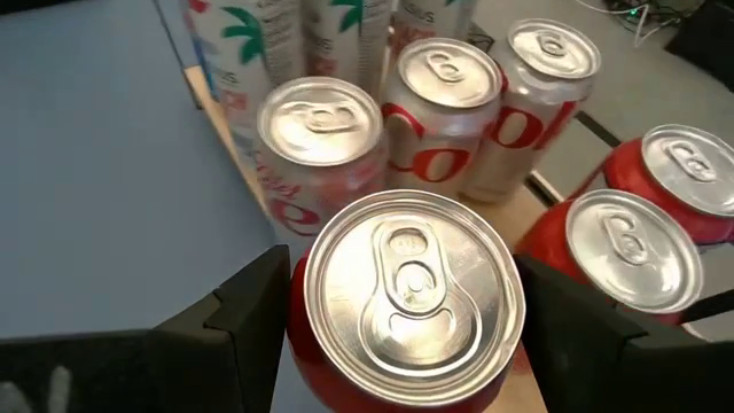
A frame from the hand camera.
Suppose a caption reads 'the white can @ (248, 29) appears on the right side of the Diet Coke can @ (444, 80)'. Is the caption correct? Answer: no
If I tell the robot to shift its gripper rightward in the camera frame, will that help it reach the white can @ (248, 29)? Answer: no
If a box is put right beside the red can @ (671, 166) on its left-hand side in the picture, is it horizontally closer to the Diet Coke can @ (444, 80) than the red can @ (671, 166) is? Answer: yes
